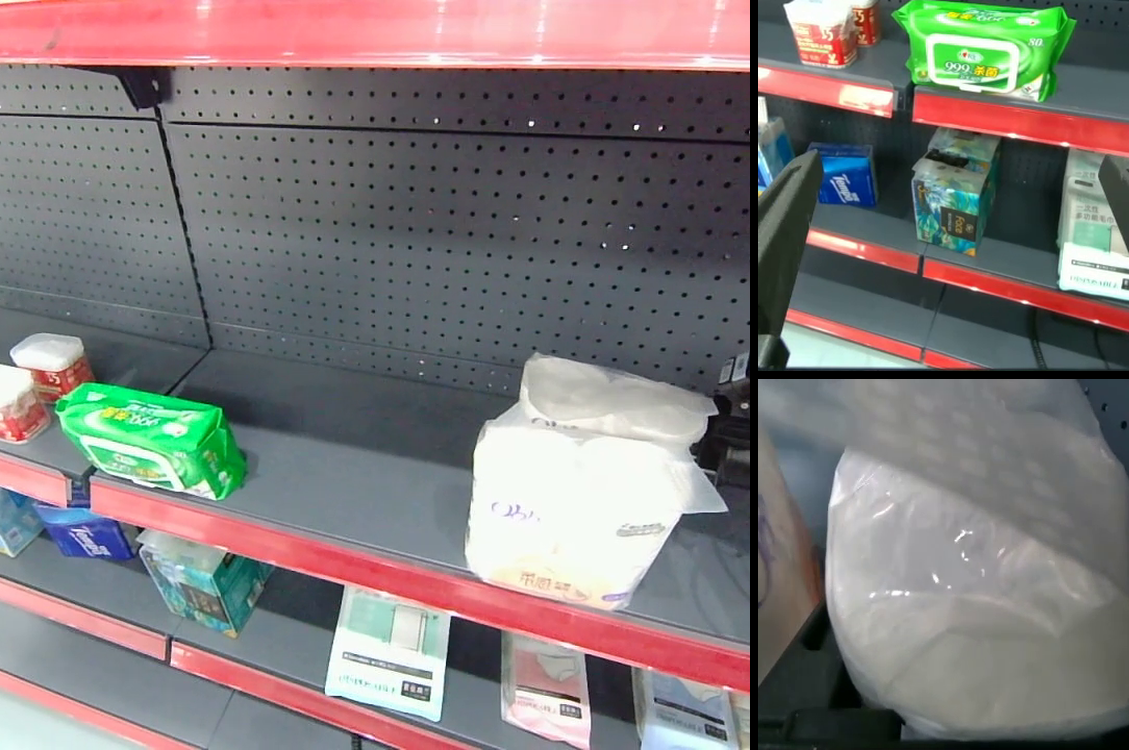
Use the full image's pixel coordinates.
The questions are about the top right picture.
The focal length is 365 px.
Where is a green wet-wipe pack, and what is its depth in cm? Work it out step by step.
Pixel: (982, 49)
Edge pixels: (910, 46), (1061, 55)
Span in pixels = √((1061 - 910)² + (55 - 46)²) = 151 px
Actual span ≈ 18.2 cm
Distance from the camera = focal length · actual span / span in pixels = 365 · 18.2 / 151 = 44.0 cm
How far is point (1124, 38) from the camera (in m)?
0.619
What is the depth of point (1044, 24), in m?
0.408
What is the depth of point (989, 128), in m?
0.478
